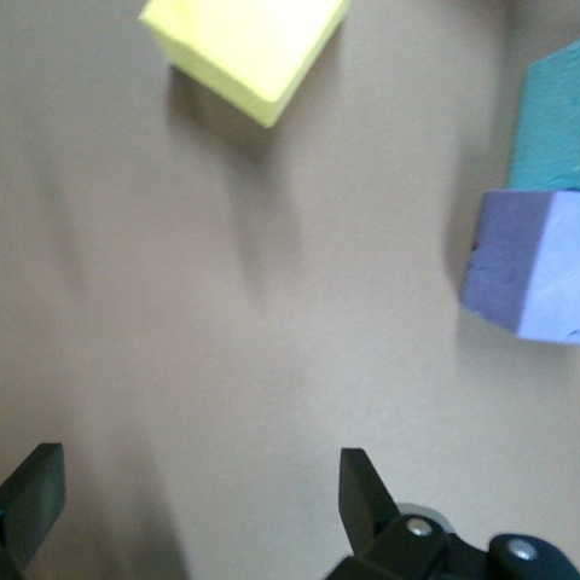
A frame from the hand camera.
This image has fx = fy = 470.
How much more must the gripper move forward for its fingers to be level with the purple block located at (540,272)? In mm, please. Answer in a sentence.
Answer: The approach depth from the fingertips to the purple block located at (540,272) is about 28 millimetres.
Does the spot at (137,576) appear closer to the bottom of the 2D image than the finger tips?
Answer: Yes.
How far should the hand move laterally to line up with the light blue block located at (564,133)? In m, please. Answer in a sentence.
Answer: The lateral offset of the light blue block located at (564,133) from the gripper fingertips is 0.150 metres to the right.
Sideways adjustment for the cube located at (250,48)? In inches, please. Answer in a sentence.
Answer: To line the gripper up with the cube located at (250,48), it needs to move 0.7 inches to the right.
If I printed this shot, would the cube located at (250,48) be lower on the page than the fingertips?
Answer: No.
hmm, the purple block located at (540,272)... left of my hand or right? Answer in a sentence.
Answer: For alignment with the purple block located at (540,272), the direction of travel is right.
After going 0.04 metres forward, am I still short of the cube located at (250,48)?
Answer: No
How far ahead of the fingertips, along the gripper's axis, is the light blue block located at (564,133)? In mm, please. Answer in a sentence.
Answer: The approach depth from the fingertips to the light blue block located at (564,133) is about 42 millimetres.
